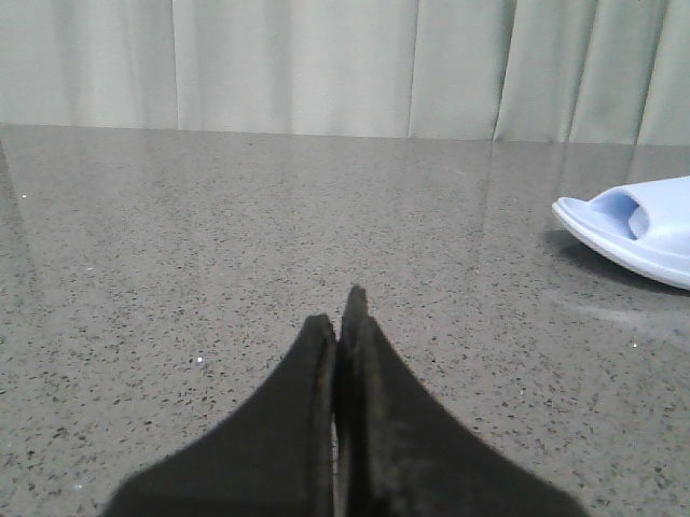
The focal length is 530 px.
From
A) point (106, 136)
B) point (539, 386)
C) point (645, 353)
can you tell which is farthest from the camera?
point (106, 136)

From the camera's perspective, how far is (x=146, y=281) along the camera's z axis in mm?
332

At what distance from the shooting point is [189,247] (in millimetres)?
381

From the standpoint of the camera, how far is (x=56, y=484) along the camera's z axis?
0.628ft

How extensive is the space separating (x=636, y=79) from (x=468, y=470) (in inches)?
30.82

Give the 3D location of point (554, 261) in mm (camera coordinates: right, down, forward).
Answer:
(148, 19, 376)

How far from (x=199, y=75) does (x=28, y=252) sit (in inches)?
15.91

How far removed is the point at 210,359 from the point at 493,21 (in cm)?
58.5

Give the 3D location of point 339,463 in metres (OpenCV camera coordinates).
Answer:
(-0.001, 0.046, 0.106)

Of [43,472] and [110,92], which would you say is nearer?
[43,472]

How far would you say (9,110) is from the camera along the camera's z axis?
724 millimetres

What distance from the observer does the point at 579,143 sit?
2.397 feet

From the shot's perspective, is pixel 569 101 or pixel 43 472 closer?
pixel 43 472

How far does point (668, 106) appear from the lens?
714 millimetres

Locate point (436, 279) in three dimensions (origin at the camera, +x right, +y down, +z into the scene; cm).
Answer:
(5.9, 2.9, 34.5)

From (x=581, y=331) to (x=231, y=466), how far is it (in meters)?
0.27

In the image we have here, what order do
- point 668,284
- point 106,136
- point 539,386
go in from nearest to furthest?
1. point 539,386
2. point 668,284
3. point 106,136

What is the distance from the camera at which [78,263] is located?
0.35 m

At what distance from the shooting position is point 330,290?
1.076 ft

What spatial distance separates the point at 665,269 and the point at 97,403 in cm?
32.5

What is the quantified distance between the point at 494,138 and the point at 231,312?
0.54 m

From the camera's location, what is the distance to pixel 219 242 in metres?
0.39

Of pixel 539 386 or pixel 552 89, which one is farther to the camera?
pixel 552 89
